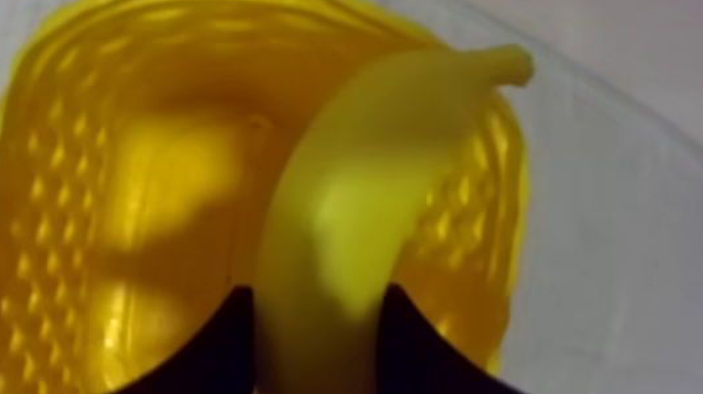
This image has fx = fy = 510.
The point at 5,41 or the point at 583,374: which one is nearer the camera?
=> the point at 5,41
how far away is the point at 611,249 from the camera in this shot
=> 32.7 centimetres
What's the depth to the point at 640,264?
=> 33.7 centimetres
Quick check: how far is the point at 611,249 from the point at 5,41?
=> 39.7 centimetres
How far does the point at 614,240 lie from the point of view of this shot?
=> 32.7 centimetres
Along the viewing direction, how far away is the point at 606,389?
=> 32.4 centimetres
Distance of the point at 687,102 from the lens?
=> 32.5 centimetres
